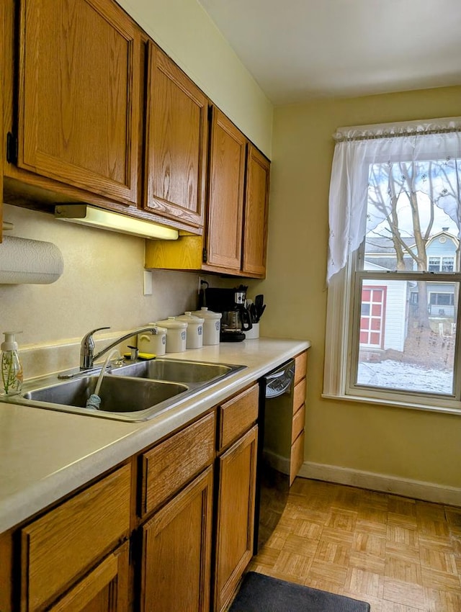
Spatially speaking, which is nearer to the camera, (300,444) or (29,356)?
(29,356)

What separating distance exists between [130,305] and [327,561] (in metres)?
1.49

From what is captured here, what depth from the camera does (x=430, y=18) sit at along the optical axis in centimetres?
188

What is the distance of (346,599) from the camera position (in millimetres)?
1719

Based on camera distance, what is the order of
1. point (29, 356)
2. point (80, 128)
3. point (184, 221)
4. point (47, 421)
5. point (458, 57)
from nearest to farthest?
point (47, 421) → point (80, 128) → point (29, 356) → point (184, 221) → point (458, 57)

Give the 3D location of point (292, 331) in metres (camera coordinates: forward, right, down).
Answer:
(2.88, 0.42, 0.17)

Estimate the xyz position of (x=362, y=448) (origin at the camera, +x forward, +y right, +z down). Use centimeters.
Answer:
(273, 85, 91)

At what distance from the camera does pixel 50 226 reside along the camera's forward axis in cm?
149

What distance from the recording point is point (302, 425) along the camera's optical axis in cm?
279

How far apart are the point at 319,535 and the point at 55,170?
206 centimetres

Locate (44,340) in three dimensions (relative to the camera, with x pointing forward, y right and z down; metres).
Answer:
(1.50, -0.65, 0.12)

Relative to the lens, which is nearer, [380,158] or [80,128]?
[80,128]

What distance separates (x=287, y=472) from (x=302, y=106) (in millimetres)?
2296

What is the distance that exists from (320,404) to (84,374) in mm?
1771

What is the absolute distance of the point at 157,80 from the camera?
5.01ft

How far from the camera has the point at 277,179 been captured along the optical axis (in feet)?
9.51

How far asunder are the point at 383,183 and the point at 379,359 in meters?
1.10

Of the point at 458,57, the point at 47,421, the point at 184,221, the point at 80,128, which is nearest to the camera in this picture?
the point at 47,421

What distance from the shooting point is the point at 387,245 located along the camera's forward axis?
8.73 ft

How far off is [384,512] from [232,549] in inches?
48.1

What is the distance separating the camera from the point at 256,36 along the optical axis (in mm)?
2088

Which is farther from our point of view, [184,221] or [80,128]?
[184,221]

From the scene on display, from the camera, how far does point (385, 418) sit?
2670mm
